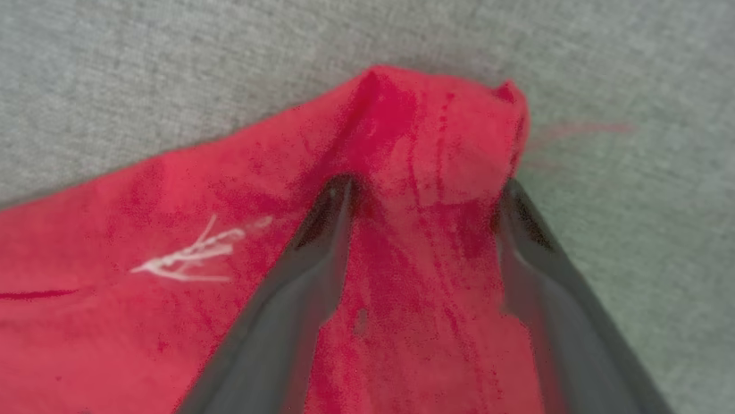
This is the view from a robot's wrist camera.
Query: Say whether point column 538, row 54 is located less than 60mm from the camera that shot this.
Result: no
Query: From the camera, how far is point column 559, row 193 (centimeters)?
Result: The depth is 8.5cm.
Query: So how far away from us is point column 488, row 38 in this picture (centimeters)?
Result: That's 7.4cm.
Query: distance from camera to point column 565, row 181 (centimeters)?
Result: Depth: 8.3cm.
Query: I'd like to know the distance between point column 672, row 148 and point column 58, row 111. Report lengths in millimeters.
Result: My estimate is 121mm.
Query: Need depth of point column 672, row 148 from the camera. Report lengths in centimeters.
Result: About 7.6cm from the camera.
